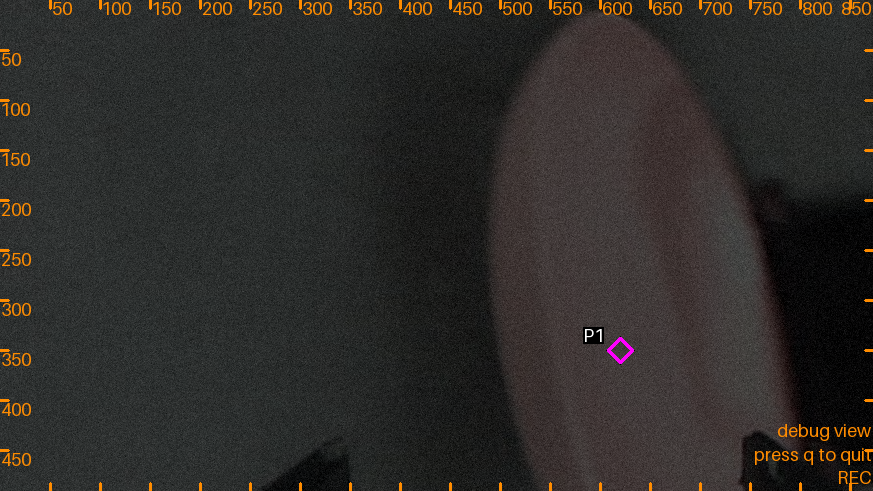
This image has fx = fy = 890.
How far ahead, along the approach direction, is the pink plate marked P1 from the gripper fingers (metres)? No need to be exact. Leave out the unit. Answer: 0.17
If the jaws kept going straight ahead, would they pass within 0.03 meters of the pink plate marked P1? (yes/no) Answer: no
